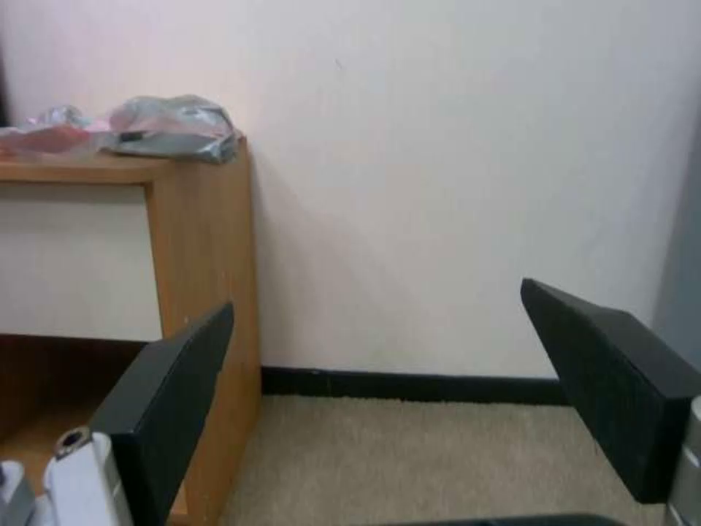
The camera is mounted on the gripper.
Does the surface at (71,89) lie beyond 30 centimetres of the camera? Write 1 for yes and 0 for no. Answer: 1
